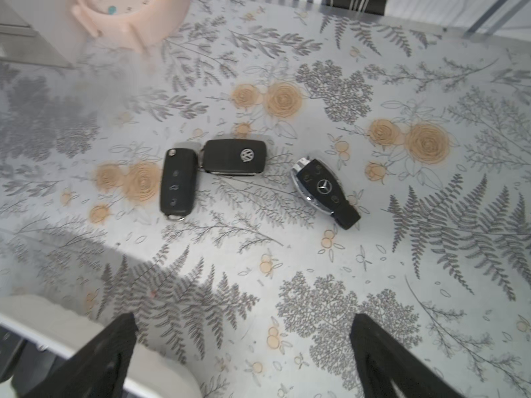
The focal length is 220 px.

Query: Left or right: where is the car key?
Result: Left
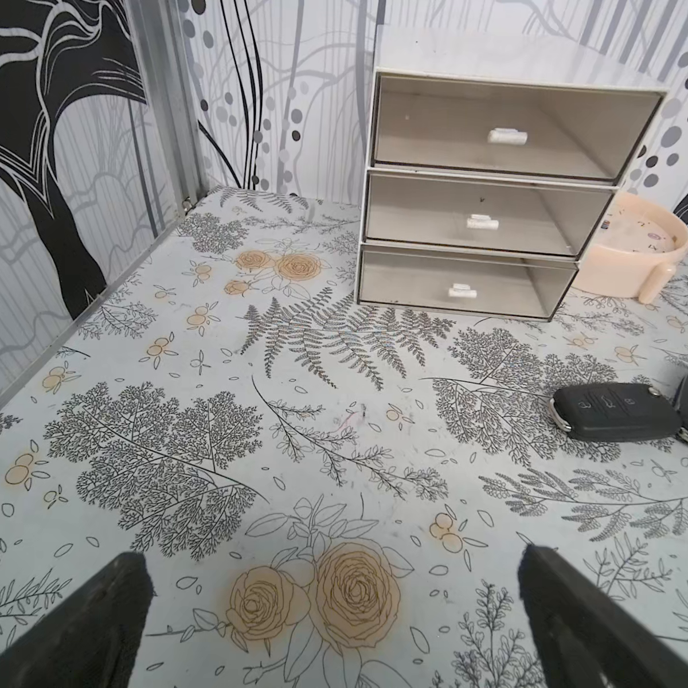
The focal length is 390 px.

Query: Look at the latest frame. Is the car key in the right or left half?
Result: Right
